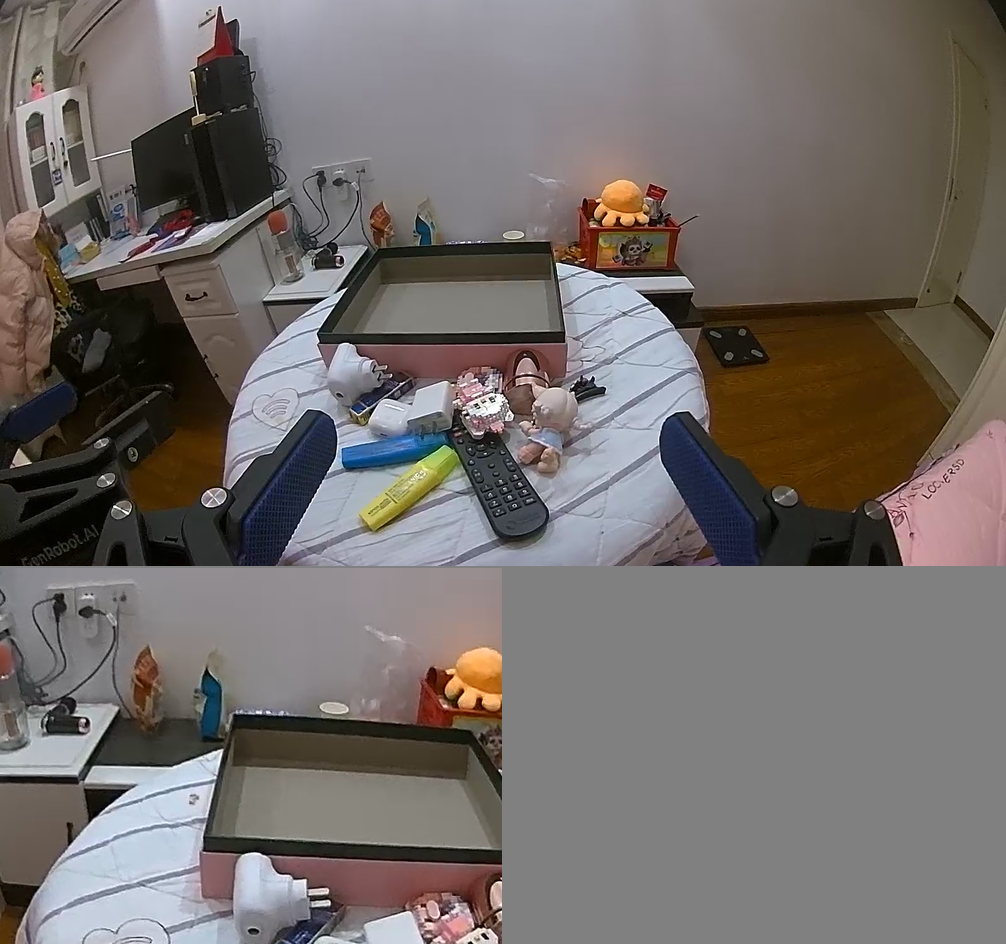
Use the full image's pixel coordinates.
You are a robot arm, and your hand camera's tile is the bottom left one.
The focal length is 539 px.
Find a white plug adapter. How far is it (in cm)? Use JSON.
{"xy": [262, 898], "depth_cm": 37.2}
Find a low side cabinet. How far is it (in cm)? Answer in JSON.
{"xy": [51, 751], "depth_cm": 125.8}
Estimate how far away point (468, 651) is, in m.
1.303
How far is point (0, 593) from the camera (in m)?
1.328
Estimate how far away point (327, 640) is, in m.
1.337
